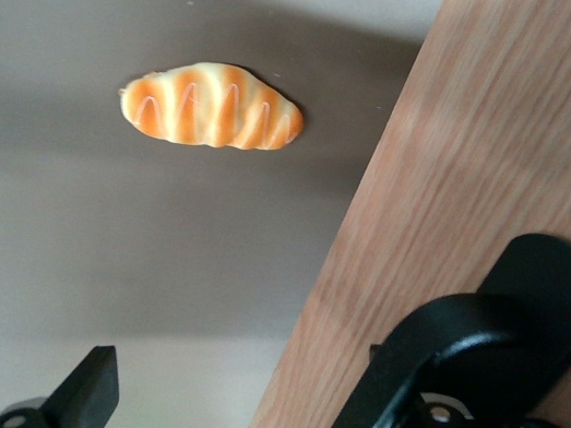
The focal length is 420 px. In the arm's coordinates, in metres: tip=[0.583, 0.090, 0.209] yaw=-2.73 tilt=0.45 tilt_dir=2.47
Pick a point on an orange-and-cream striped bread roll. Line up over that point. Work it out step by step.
Orange-and-cream striped bread roll: at (210, 107)
Spot straight below the gripper: (198, 141)
Error right in the image ≈ 0.009 m
Error up in the image ≈ 0.026 m
Image right, in the arm's axes = (cos(yaw), sin(yaw)) = (cos(-2.73), sin(-2.73)) = (-0.916, -0.400)
Image up, in the arm's axes = (-sin(yaw), cos(yaw)) = (0.400, -0.916)
Move = error right · image right + error up · image up = 0.009 · (-0.916, -0.400) + 0.026 · (0.400, -0.916) = (0.002, -0.027) m
New position = tip + move = (0.583, 0.090) + (0.002, -0.027) = (0.585, 0.063) m
Length of the move = √(0.002² + (-0.027)²) = 0.027 m
Already lined up (within 0.02 m)? 0.027 ≥ 0.02, so no
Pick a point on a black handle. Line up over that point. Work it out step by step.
Black handle: at (531, 297)
Spot straight below the gripper: (198, 141)
Error right in the image ≈ 0.068 m
Error up in the image ≈ 0.052 m (measured parallel to the ground, though from here the point appears below the landing spot)
Image right, in the arm's axes = (cos(yaw), sin(yaw)) = (cos(-2.73), sin(-2.73)) = (-0.916, -0.400)
Image up, in the arm's axes = (-sin(yaw), cos(yaw)) = (0.400, -0.916)
Move = error right · image right + error up · image up = 0.068 · (-0.916, -0.400) + 0.052 · (0.400, -0.916) = (-0.041, -0.075) m
New position = tip + move = (0.583, 0.090) + (-0.041, -0.075) = (0.542, 0.015) m
Length of the move = √((-0.041)² + (-0.075)²) = 0.085 m
Already lined up (within 0.02 m)? 0.085 ≥ 0.02, so no
